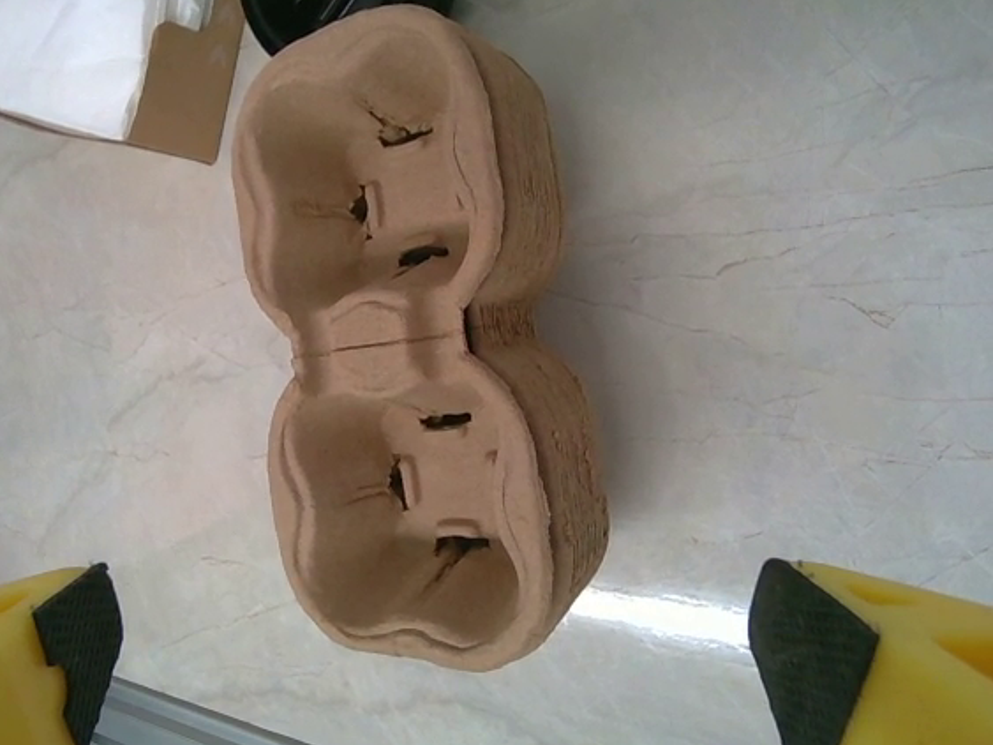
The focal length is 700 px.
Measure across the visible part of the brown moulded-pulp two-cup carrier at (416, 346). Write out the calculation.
Physical span ≈ 20.9 cm
Endpoints: (367, 11), (463, 668)
Span in pixels = √((463 - 367)² + (668 - 11)²) = 664 px
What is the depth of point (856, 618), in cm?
7.1
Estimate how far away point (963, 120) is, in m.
0.223
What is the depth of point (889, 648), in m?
0.066
